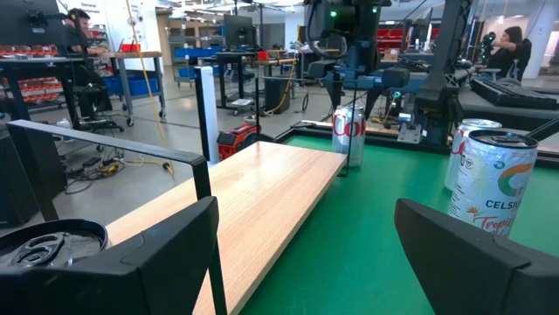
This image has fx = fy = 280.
Between the surface at (x=347, y=143) and the surface at (x=203, y=16), the one that lies farther from the camera is the surface at (x=203, y=16).
Between the surface at (x=77, y=116) and the surface at (x=388, y=77), the one that lies farther from the camera is the surface at (x=77, y=116).
Between the surface at (x=51, y=14) and the surface at (x=95, y=213), the one that lies farther from the camera is the surface at (x=51, y=14).
Measured from the camera, the surface at (x=2, y=107) is 2.57 meters away.
Straight-line distance, the surface at (x=77, y=116) to the surface at (x=347, y=143): 3.33 meters.
The vector from the surface at (x=2, y=107) to the surface at (x=388, y=77) has a length of 3.47 meters.
